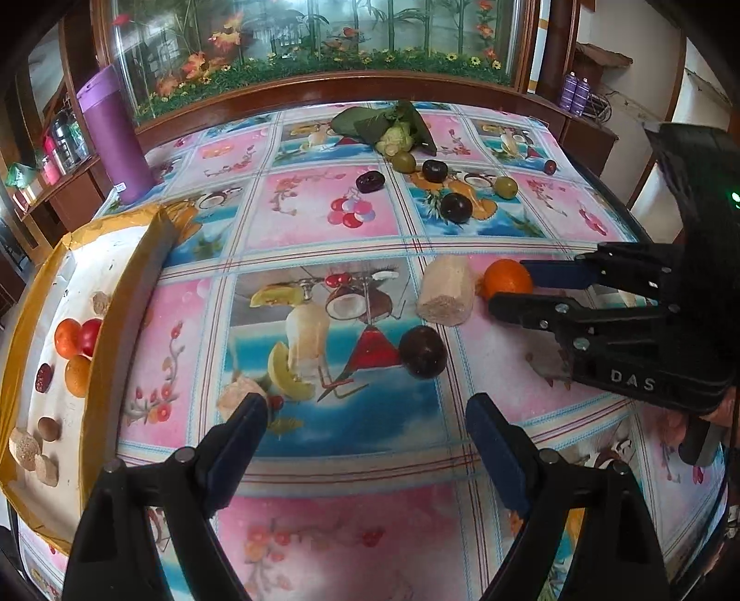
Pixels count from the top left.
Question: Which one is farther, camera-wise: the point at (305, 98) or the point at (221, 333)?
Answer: the point at (305, 98)

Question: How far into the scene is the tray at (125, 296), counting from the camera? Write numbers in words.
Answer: one hundred forty-seven millimetres

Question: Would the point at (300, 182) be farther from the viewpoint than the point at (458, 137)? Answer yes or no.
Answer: no

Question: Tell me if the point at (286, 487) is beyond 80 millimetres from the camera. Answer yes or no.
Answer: yes

